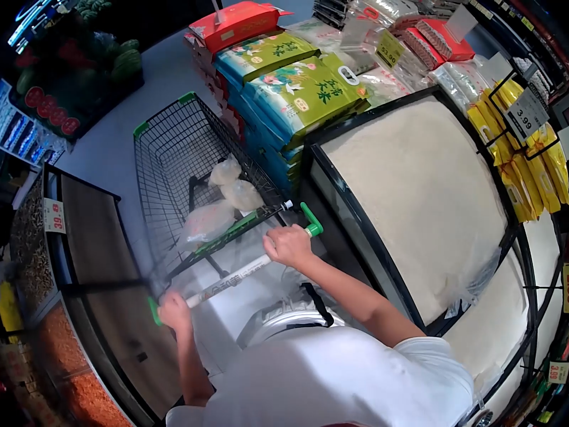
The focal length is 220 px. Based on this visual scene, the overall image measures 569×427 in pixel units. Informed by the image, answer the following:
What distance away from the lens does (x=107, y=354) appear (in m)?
0.686

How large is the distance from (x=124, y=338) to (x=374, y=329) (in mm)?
1299

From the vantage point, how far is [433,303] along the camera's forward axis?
61.2 centimetres

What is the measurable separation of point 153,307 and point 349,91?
3.042 ft

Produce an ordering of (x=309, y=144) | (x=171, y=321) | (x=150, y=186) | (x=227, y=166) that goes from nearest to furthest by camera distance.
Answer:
(x=171, y=321) → (x=309, y=144) → (x=150, y=186) → (x=227, y=166)

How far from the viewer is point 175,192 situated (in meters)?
1.067

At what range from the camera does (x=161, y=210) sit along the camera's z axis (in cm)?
86.2

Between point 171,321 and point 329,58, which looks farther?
point 329,58

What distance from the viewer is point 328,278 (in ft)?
1.491

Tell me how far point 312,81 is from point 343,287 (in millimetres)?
629

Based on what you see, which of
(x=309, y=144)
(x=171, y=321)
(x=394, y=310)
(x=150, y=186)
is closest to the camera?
(x=394, y=310)

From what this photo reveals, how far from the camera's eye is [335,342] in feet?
0.828

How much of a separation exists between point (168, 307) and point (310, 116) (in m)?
0.670

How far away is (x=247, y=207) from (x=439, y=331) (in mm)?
1000

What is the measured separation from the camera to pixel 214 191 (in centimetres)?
111.8

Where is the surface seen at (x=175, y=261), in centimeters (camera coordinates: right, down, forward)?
(-45.5, 19.5, 81.7)

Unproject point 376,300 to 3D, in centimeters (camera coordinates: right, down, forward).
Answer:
(17.7, 16.6, 37.1)

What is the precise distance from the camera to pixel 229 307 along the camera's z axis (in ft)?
4.677

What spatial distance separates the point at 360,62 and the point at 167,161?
120.7 cm

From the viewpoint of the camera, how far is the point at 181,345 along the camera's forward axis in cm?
42.4

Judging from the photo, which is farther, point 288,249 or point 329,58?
point 329,58

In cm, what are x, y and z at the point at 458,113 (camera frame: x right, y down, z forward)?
(86.5, -50.5, 74.4)

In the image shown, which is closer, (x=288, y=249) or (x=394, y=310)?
(x=394, y=310)
